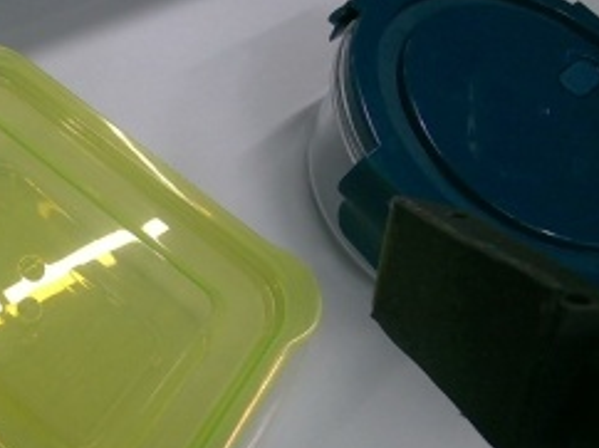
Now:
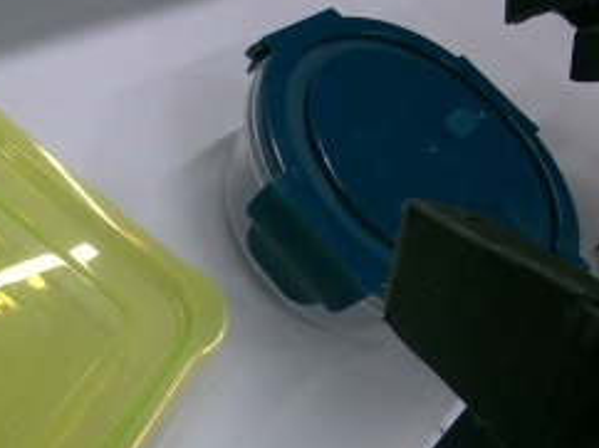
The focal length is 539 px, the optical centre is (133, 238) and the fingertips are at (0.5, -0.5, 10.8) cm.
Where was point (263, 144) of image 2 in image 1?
[354, 116]
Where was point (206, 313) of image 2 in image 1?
[298, 297]
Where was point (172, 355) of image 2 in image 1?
[263, 342]
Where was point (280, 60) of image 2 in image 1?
[369, 23]
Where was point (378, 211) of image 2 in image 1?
[485, 182]
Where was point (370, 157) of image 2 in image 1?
[474, 123]
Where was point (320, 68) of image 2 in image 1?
[414, 28]
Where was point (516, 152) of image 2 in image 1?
out of view
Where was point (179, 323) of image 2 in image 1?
[269, 308]
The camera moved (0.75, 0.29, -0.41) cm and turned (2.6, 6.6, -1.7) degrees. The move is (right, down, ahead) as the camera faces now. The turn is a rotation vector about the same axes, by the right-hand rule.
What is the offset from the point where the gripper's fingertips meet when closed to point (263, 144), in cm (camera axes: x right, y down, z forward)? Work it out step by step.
Same point in image 1: (354, 116)
Lens distortion: small
Without the rotation = (354, 116) rotated by (-2.6, -6.6, 1.7) degrees = (286, 151)
Shift in x = 286 − 263 = 23 px
Pixels from centre = 286 − 133 = 153 px
Depth = (focal length × move right − pixels from centre × move ahead) / shift = (539 × 0.75 − 153 × (-0.41)) / 23 = (404.25 − (-62.73)) / 23 = 466.98 / 23 = 20.3 cm
Right of the camera = (x − centre x) × depth / focal length = (263 − 133) × 20.3 / 539 = 4.9 cm
Down from the camera = (y − centre y) × depth / focal length = (144 − 238) × 20.3 / 539 = -3.5 cm
Offset = (right, down, depth) − fingertips = (4.9, -3.5, 20.3) − (0.5, -0.5, 10.8) = (4.4, -3.0, 9.5) cm
Between the fingers? no
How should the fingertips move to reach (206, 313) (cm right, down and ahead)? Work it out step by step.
Same point in image 1: (298, 297)
Lens distortion: small
Without the rotation = (298, 297) rotated by (-2.6, -6.6, 1.7) degrees = (231, 324)
Shift in x = 231 − 206 = 25 px
Pixels from centre = 231 − 133 = 98 px
Depth = (focal length × move right − pixels from centre × move ahead) / shift = (539 × 0.75 − 98 × (-0.41)) / 25 = (404.25 − (-40.18)) / 25 = 444.43 / 25 = 17.8 cm
Right of the camera = (x − centre x) × depth / focal length = (206 − 133) × 17.8 / 539 = 2.4 cm
Down from the camera = (y − centre y) × depth / focal length = (313 − 238) × 17.8 / 539 = 2.5 cm
Offset = (right, down, depth) − fingertips = (2.4, 2.5, 17.8) − (0.5, -0.5, 10.8) = (1.9, 3.0, 7.0) cm
Between the fingers? no
